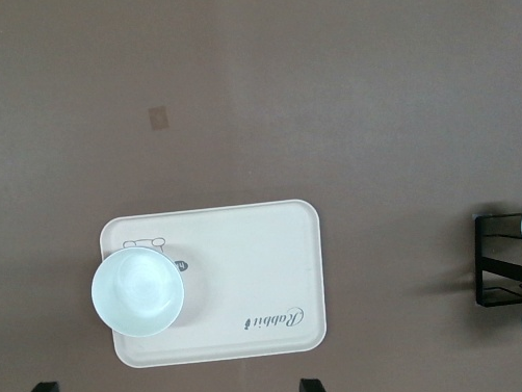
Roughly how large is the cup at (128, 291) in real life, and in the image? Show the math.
True size: about 11.8 cm
Edges: (92, 291), (183, 291)
Size in the image = 183 - 92 = 91 px
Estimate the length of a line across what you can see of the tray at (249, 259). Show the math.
True size: about 21.9 cm
Edges: (207, 209), (222, 359)
Size in the image = sqrt((222 - 207)^2 + (359 - 209)^2) = 151 px
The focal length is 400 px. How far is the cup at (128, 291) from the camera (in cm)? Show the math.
Distance from the camera = focal length * true size / size in the image = 400 * 11.8 / 91 = 51.9 cm
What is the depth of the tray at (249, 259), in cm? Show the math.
Distance from the camera = focal length * true size / size in the image = 400 * 21.9 / 151 = 58.0 cm
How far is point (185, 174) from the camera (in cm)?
55.7
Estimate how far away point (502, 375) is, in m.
0.596
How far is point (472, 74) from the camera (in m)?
0.541
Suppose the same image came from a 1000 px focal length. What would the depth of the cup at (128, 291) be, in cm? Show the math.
Distance from the camera = focal length * true size / size in the image = 1000 * 11.8 / 91 = 129.7 cm
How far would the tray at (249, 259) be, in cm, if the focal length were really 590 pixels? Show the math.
Distance from the camera = focal length * true size / size in the image = 590 * 21.9 / 151 = 85.6 cm
